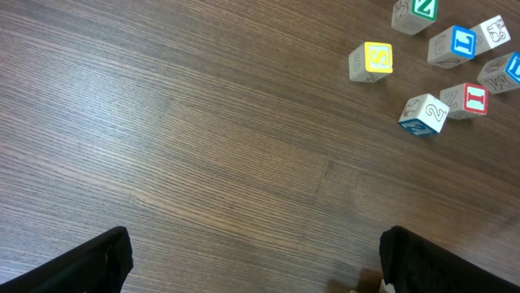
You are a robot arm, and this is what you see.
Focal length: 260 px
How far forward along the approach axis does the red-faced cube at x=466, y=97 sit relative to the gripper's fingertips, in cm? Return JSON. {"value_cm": 19.6}
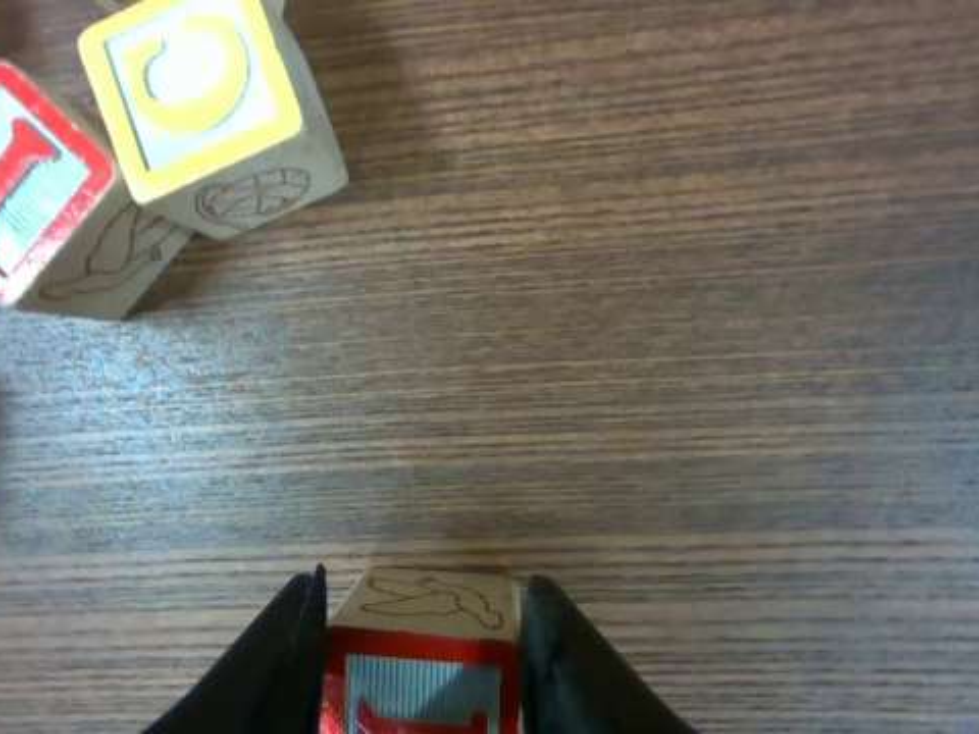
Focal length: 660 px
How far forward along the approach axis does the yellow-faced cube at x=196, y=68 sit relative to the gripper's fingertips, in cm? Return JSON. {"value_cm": 3.8}
